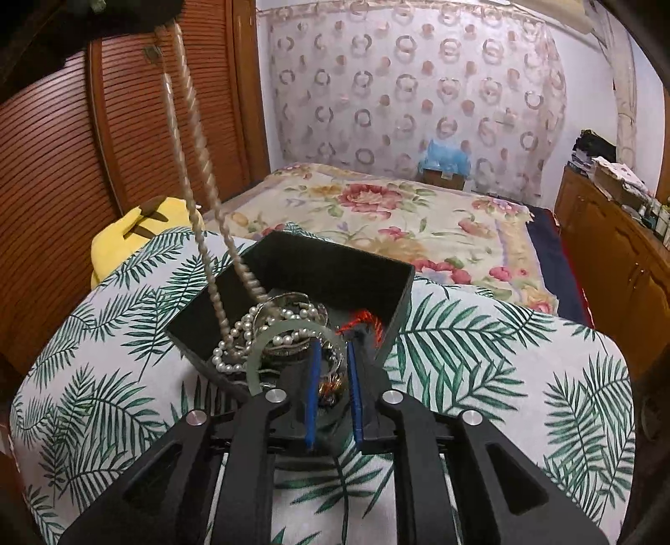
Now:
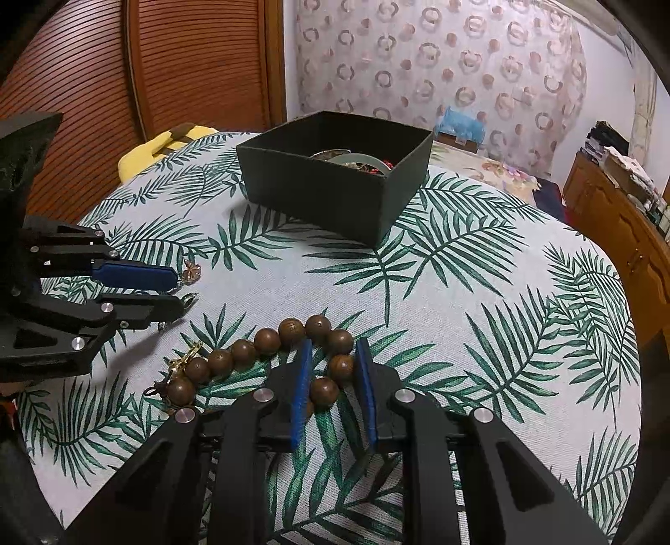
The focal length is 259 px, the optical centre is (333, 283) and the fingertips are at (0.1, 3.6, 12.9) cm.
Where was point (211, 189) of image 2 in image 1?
[162, 338]
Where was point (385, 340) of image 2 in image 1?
out of view
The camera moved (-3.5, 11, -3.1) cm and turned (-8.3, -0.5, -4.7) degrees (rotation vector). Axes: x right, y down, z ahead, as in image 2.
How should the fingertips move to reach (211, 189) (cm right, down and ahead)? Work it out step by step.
Match in image 1: (162, 338)
Lens distortion: too large to triangulate
Estimated depth ≈ 24.2 cm
Right of the camera ≈ -13.1 cm
Down from the camera ≈ -10.1 cm
Offset = (right, down, depth) - fingertips = (-13.1, -10.1, 24.2) - (0.1, 3.6, 12.9) = (-13.2, -13.7, 11.3) cm
Between the fingers? no
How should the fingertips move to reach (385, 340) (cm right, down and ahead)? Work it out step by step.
Match in image 1: out of view, so can't triangulate
Estimated depth ≈ 13.4 cm
Right of the camera ≈ 2.8 cm
Down from the camera ≈ 3.1 cm
Offset = (right, down, depth) - fingertips = (2.8, 3.1, 13.4) - (0.1, 3.6, 12.9) = (2.7, -0.5, 0.5) cm
Between the fingers? maybe
